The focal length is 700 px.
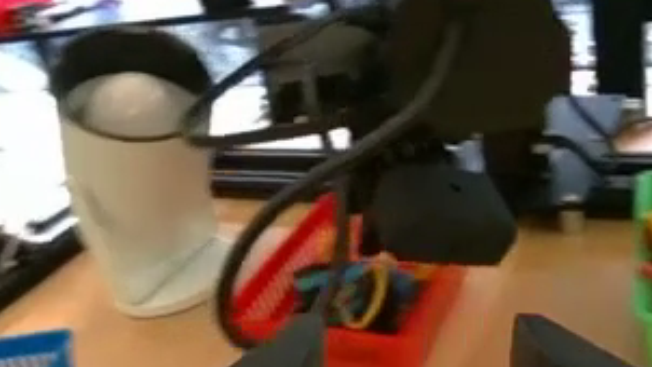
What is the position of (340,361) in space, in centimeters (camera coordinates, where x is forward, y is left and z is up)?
(37.3, -0.8, -9.7)

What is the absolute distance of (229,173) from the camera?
0.694 meters

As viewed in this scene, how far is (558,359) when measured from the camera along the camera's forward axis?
8.6 centimetres

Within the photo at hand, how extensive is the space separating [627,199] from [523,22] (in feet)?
1.008

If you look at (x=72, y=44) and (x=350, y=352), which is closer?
(x=350, y=352)

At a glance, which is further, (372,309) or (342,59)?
(372,309)

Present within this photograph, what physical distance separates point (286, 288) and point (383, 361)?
0.104m

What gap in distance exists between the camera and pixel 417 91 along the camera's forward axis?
0.255 m

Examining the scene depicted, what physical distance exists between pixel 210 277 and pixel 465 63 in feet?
1.109

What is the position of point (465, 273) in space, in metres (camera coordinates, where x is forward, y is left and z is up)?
(0.476, -0.096, -0.062)

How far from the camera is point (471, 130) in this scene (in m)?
0.259

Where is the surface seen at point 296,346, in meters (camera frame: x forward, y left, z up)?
(0.090, 0.004, -0.021)

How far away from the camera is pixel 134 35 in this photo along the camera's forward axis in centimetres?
49.1

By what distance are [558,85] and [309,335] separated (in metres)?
0.182

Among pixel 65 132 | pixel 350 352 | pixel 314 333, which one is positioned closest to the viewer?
pixel 314 333

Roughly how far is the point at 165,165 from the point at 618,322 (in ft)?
0.975

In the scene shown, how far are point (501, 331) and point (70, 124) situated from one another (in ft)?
0.965

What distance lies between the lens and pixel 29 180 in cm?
338.8

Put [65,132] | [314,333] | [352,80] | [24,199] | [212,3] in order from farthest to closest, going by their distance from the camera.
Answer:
[24,199] > [212,3] > [65,132] > [352,80] > [314,333]

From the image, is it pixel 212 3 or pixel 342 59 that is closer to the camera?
pixel 342 59

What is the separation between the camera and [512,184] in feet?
1.734

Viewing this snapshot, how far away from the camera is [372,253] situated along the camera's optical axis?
1.311 ft

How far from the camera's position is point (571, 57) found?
23.9 centimetres
